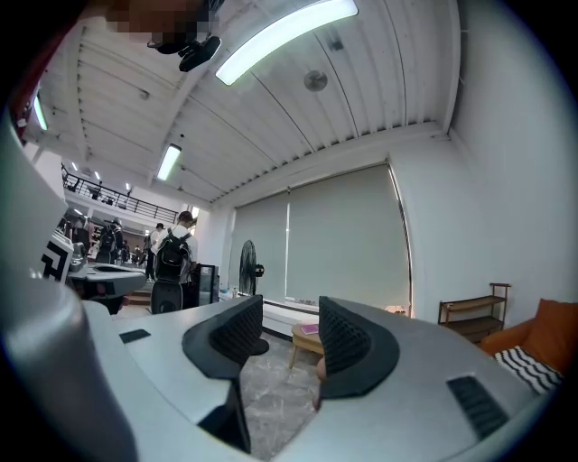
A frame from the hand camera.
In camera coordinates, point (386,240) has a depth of 59.4 in.
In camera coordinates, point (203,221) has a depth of 167.5 in.
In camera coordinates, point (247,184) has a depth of 118.8 in.
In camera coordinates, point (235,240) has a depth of 127.5 in.
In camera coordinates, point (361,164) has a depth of 72.7 in.
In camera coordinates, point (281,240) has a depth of 94.9 in.
